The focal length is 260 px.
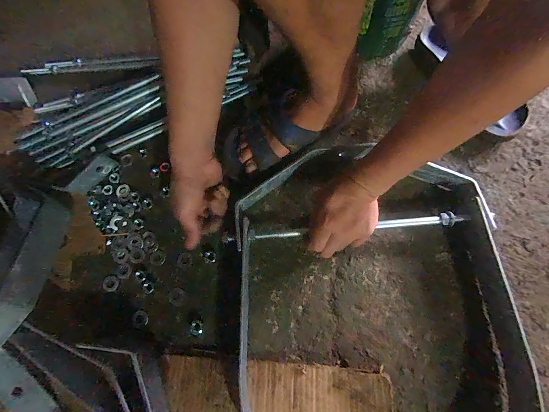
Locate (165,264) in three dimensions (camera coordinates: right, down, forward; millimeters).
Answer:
(-178, 96, 425)

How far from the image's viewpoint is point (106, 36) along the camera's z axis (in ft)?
1.88

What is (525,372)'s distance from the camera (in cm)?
34.2

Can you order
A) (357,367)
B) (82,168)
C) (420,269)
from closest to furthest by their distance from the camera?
(357,367), (420,269), (82,168)

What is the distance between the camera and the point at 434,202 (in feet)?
1.43

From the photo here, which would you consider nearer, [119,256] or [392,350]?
[392,350]

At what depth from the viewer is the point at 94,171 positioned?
0.46 m

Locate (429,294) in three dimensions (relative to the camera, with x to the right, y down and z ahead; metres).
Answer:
(0.240, 0.138, 0.403)

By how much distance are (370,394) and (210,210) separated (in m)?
0.34

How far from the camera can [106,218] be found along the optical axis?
17.51 inches

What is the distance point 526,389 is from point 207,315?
44.1 cm

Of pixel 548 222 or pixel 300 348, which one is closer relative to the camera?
pixel 300 348

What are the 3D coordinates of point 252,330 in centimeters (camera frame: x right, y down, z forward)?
(-3.2, 18.8, 39.1)

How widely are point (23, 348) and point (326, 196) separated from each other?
48.6 cm

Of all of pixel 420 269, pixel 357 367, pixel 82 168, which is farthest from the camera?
pixel 82 168

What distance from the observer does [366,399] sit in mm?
352

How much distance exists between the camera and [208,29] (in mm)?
311

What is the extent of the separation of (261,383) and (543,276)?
45.6cm

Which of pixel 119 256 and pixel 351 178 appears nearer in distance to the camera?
pixel 351 178

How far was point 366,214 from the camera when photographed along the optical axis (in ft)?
1.26

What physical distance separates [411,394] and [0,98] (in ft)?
3.00

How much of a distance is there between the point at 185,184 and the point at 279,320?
24.5 centimetres

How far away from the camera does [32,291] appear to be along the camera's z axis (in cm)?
36.7
